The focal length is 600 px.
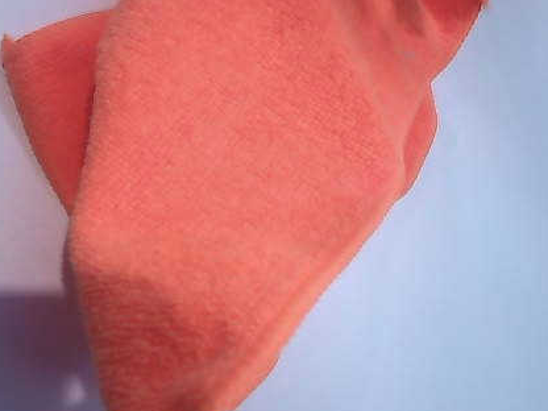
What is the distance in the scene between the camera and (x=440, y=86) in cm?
31.5

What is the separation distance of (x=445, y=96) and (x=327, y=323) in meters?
0.14

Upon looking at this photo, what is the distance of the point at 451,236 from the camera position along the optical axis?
307mm

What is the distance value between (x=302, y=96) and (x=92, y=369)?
0.421ft

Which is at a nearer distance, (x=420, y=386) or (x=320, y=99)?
(x=320, y=99)

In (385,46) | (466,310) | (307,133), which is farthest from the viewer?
(466,310)

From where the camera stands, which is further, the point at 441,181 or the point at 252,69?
the point at 441,181

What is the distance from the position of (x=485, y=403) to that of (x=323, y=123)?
17.2 cm

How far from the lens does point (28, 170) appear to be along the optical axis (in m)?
0.21

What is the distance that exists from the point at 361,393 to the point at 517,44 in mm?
217

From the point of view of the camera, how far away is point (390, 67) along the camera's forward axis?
272 mm

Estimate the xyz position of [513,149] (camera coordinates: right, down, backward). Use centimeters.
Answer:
(13.2, -3.1, -33.7)

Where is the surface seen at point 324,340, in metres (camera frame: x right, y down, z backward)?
(0.022, 0.059, -0.263)

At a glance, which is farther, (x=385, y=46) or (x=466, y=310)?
(x=466, y=310)

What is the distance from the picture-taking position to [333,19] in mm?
249

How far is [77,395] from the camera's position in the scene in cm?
20.9

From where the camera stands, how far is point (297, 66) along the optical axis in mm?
237

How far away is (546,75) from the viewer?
358 mm

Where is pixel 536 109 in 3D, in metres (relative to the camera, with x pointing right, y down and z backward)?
(0.150, -0.055, -0.350)

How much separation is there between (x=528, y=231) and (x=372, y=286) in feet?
0.37

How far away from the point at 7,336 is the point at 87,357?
2.8 centimetres

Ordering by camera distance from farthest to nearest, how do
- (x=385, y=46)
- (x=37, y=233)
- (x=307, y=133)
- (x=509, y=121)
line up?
(x=509, y=121) → (x=385, y=46) → (x=307, y=133) → (x=37, y=233)

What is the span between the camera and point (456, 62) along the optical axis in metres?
0.32
